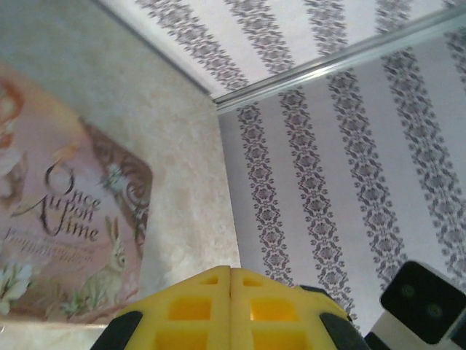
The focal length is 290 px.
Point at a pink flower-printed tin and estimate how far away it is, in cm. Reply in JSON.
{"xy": [50, 218], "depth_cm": 22.5}
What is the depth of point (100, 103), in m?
0.42
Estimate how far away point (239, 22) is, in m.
0.60
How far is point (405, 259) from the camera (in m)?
0.63
